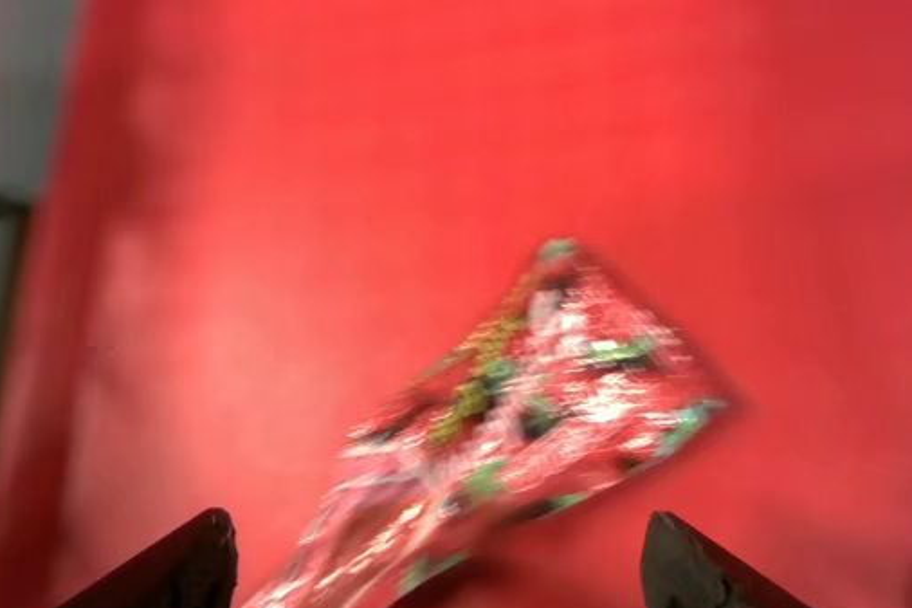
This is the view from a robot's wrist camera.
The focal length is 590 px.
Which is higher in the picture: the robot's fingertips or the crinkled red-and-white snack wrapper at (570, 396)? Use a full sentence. In the picture, the crinkled red-and-white snack wrapper at (570, 396) appears higher than the robot's fingertips.
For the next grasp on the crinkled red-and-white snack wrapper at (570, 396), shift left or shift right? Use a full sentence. Compared with the jaws, the crinkled red-and-white snack wrapper at (570, 396) is off to the right.
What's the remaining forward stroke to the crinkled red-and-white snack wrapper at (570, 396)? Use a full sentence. The gripper's remaining advance to be level with the crinkled red-and-white snack wrapper at (570, 396) is 5.1 centimetres.
